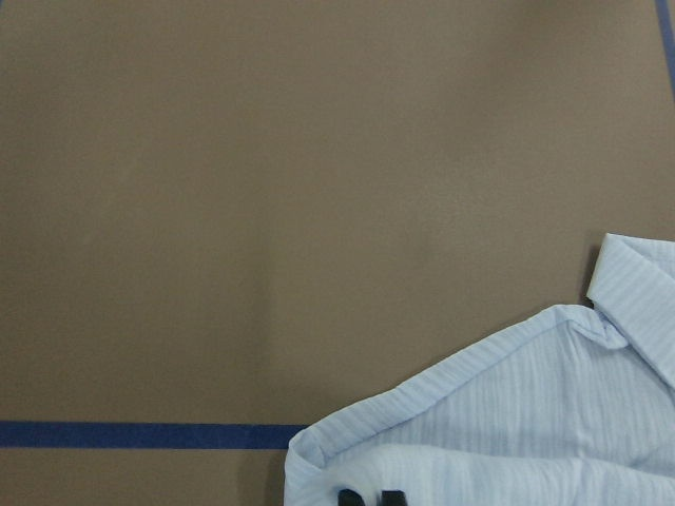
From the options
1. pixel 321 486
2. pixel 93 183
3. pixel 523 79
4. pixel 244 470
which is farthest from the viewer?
pixel 523 79

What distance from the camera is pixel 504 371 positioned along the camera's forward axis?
23.0 cm

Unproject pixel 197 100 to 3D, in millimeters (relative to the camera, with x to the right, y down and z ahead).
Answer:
(-70, -78, 245)

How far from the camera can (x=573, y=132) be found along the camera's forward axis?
0.933ft

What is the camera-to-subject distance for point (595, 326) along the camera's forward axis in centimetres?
24.5

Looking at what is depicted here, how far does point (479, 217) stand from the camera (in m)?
0.256

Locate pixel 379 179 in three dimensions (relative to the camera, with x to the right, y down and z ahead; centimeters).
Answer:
(2.1, -3.9, 25.1)

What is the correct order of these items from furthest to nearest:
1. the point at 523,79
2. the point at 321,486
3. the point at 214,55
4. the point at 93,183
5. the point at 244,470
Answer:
1. the point at 523,79
2. the point at 214,55
3. the point at 93,183
4. the point at 244,470
5. the point at 321,486

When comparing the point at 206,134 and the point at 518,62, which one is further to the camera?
the point at 518,62

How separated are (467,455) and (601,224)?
15.1cm

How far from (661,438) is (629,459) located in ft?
0.072

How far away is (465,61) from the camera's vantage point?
0.284 meters

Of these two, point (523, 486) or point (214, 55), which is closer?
point (523, 486)

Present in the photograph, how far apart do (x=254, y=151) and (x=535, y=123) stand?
0.160 meters

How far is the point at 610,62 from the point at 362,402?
261 mm

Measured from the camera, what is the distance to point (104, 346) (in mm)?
204

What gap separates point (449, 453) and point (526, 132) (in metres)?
0.181

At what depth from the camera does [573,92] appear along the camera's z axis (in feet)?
0.961

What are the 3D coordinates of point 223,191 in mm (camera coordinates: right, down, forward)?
(-55, -31, 234)

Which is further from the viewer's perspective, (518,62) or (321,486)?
(518,62)

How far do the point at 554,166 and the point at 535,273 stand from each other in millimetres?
66

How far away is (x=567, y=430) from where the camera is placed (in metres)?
0.227

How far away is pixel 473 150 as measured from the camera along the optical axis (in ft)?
0.877
